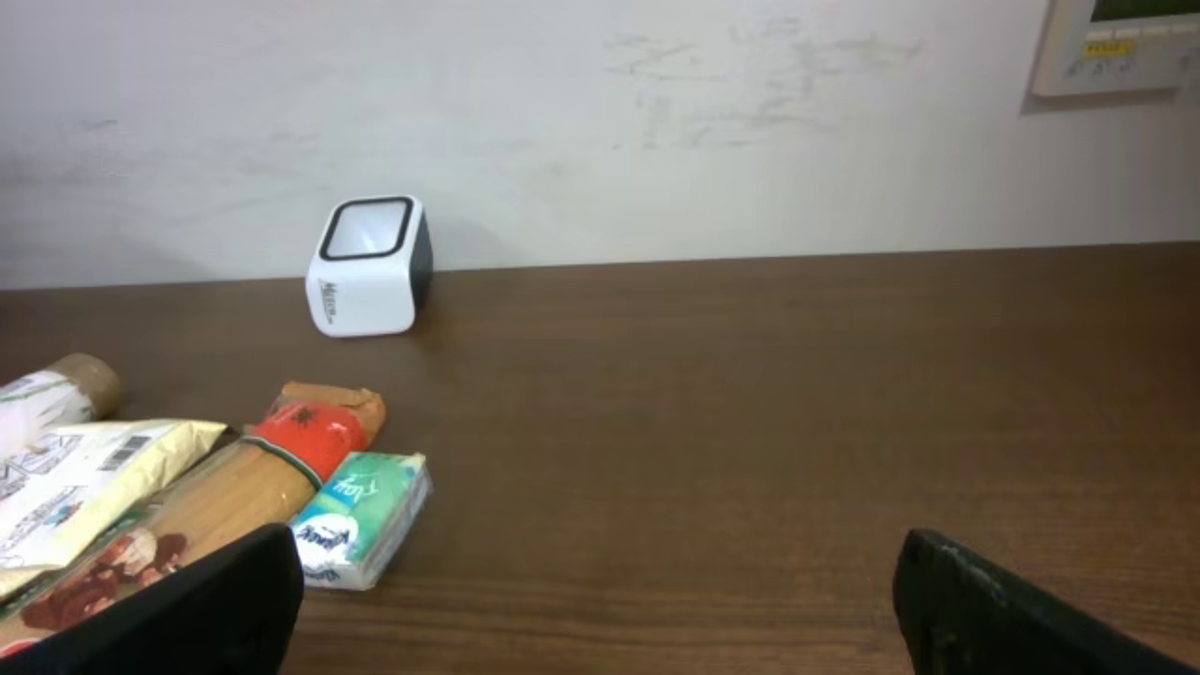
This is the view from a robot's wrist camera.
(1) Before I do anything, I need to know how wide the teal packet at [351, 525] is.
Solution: 3.0 in
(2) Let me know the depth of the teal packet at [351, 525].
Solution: 11.8 in
